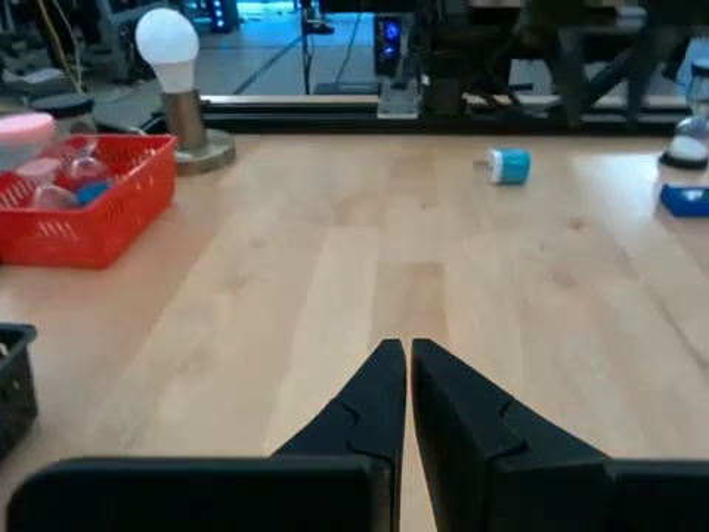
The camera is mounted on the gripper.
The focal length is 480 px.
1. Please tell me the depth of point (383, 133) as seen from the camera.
approx. 59.4 cm
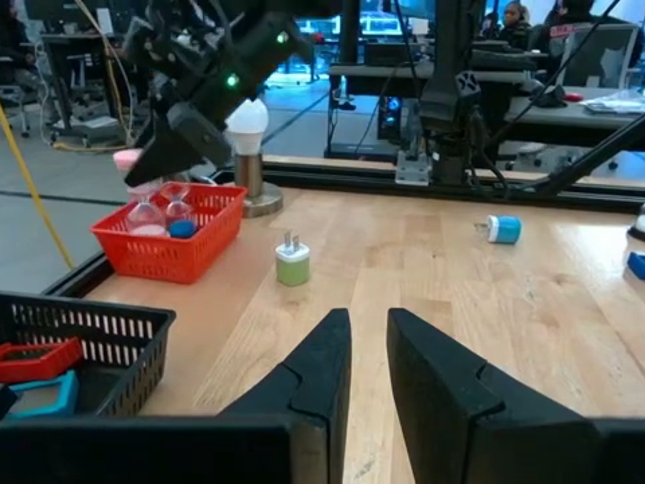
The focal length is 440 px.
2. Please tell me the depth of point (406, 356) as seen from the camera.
approx. 8.6 cm
